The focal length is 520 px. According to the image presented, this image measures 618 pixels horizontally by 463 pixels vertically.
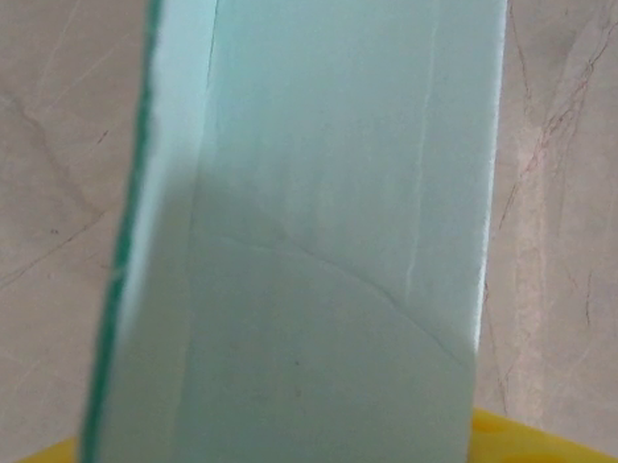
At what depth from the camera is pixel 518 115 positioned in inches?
6.95

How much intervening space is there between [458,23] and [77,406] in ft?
0.50

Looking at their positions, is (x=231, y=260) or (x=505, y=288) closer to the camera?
(x=231, y=260)

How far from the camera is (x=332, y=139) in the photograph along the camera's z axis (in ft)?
0.22

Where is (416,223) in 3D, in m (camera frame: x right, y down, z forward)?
(0.014, -0.001, 0.067)

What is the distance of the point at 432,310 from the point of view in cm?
6.6

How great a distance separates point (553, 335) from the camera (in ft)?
0.55

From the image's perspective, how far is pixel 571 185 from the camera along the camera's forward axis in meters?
0.17

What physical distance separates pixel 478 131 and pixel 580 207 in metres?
0.13

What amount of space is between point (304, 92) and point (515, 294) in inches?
5.07

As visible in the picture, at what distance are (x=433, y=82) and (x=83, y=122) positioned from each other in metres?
0.14

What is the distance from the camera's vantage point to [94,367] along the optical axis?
160mm

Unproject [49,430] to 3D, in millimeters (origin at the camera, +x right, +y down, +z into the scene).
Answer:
(-80, 62, 157)

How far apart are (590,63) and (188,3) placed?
164 millimetres

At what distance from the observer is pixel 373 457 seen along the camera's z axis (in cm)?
6.4

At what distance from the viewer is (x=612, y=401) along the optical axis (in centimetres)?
16.7

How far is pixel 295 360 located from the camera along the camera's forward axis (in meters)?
0.07

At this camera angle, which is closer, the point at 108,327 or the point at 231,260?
the point at 231,260

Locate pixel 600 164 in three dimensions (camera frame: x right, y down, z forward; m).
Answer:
(0.099, -0.023, 0.176)

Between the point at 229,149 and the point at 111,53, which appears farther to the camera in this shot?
the point at 111,53

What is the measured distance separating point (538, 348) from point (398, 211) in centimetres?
12.6
